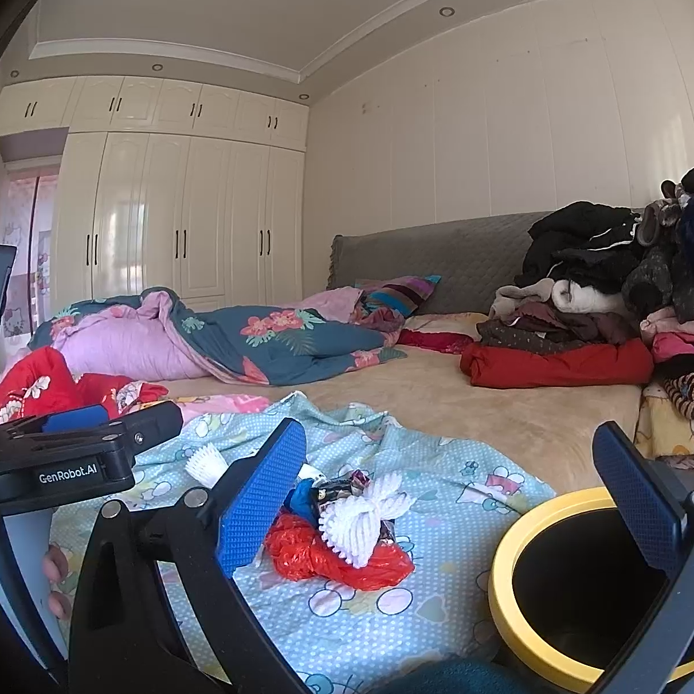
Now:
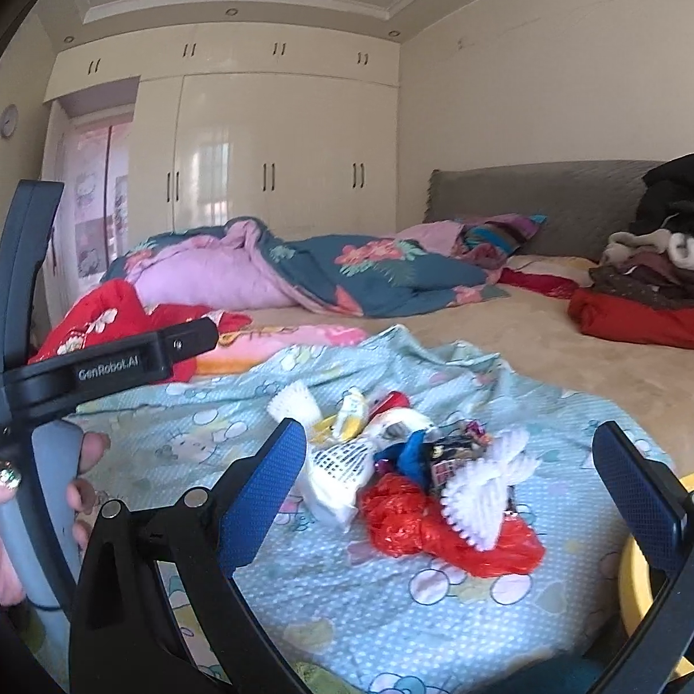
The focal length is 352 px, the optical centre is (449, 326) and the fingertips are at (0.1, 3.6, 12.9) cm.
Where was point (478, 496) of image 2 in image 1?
[352, 526]
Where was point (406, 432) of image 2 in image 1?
[299, 482]
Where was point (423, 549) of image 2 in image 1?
[316, 572]
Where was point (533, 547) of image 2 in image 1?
[404, 565]
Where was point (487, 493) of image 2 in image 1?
[361, 524]
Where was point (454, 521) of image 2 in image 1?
[331, 544]
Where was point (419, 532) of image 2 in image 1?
[309, 557]
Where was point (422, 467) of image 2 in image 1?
[312, 508]
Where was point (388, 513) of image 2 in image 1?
[284, 543]
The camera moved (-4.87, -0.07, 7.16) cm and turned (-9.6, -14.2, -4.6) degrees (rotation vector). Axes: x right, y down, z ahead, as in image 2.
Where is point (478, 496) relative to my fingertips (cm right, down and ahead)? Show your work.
In image 1: (352, 526)
Lens distortion: too large to triangulate
Estimated depth ~ 22.8 cm
Right of the camera ~ 2.1 cm
Down from the camera ~ 12.0 cm
From the fingertips = (right, down, depth) - fingertips = (2.1, 12.0, 22.8) - (0.1, 3.6, 12.9) = (2.0, 8.4, 9.9) cm
Between the fingers? no
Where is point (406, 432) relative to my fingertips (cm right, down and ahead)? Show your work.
In image 1: (299, 482)
Lens distortion: too large to triangulate
Estimated depth ~ 35.4 cm
Right of the camera ~ -4.5 cm
Down from the camera ~ 11.1 cm
From the fingertips = (right, down, depth) - fingertips = (-4.5, 11.1, 35.4) - (0.1, 3.6, 12.9) = (-4.6, 7.5, 22.5) cm
Between the fingers? no
